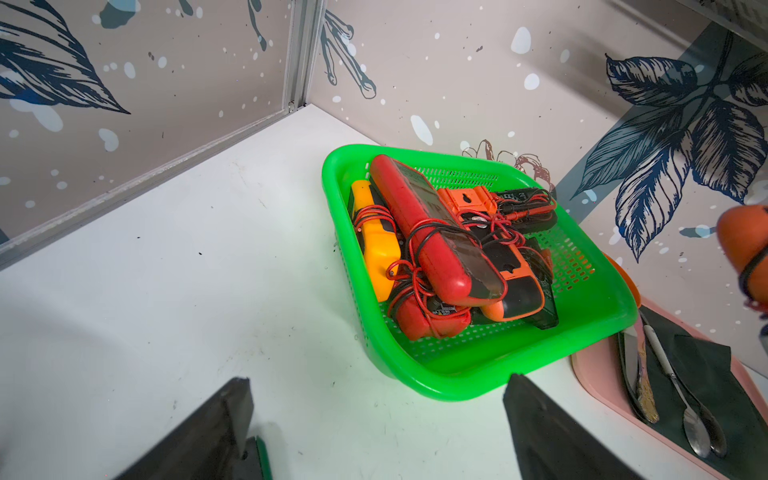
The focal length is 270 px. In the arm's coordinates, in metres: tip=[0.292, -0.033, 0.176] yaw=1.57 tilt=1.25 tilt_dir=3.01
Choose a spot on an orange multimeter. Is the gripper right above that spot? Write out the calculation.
Orange multimeter: at (380, 245)
Where the gripper would land: (300, 451)
Gap right in the image ≈ 0.029 m
Gap up in the image ≈ 0.129 m
Image right, in the arm's axes = (cos(yaw), sin(yaw)) = (cos(1.57), sin(1.57)) = (0.001, 1.000)
Image up, in the arm's axes = (-sin(yaw), cos(yaw)) = (-1.000, 0.001)
Move = gap right * image right + gap up * image up = 0.029 * (0.001, 1.000) + 0.129 * (-1.000, 0.001) = (-0.129, 0.029) m
Goal = tip + move = (0.292, -0.033) + (-0.129, 0.029) = (0.163, -0.004) m
Length of the move = sqrt((-0.129)^2 + 0.029^2) = 0.132 m
Lined up (within 0.02 m)? 0.132 >= 0.02, so no
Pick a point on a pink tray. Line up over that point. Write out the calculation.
Pink tray: at (596, 362)
Where the gripper would land: (300, 451)
Gap right in the image ≈ 0.390 m
Gap up in the image ≈ 0.108 m
Image right, in the arm's axes = (cos(yaw), sin(yaw)) = (cos(1.57), sin(1.57)) = (0.001, 1.000)
Image up, in the arm's axes = (-sin(yaw), cos(yaw)) = (-1.000, 0.001)
Move = gap right * image right + gap up * image up = 0.390 * (0.001, 1.000) + 0.108 * (-1.000, 0.001) = (-0.108, 0.390) m
Goal = tip + move = (0.292, -0.033) + (-0.108, 0.390) = (0.184, 0.357) m
Length of the move = sqrt((-0.108)^2 + 0.390^2) = 0.405 m
Lined up to begin with (within 0.02 m)? 0.405 >= 0.02, so no
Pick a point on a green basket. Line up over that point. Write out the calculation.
Green basket: at (588, 287)
Where the gripper would land: (300, 451)
Gap right in the image ≈ 0.350 m
Gap up in the image ≈ 0.178 m
Image right, in the arm's axes = (cos(yaw), sin(yaw)) = (cos(1.57), sin(1.57)) = (0.001, 1.000)
Image up, in the arm's axes = (-sin(yaw), cos(yaw)) = (-1.000, 0.001)
Move = gap right * image right + gap up * image up = 0.350 * (0.001, 1.000) + 0.178 * (-1.000, 0.001) = (-0.178, 0.350) m
Goal = tip + move = (0.292, -0.033) + (-0.178, 0.350) = (0.114, 0.317) m
Length of the move = sqrt((-0.178)^2 + 0.350^2) = 0.393 m
Lined up to begin with (within 0.02 m)? 0.393 >= 0.02, so no
